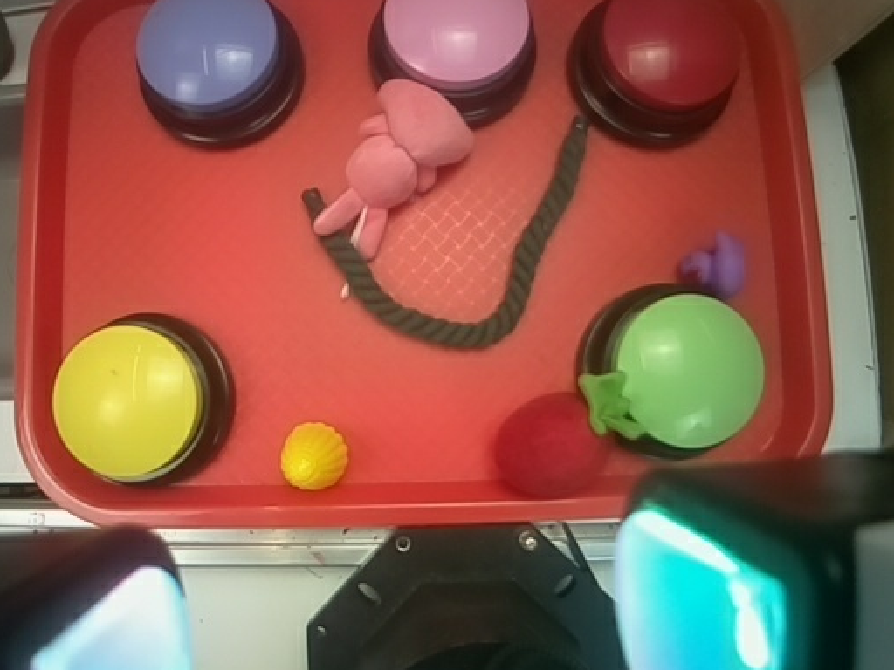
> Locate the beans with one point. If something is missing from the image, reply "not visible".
not visible
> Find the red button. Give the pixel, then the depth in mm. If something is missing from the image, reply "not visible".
(667, 35), 266 mm
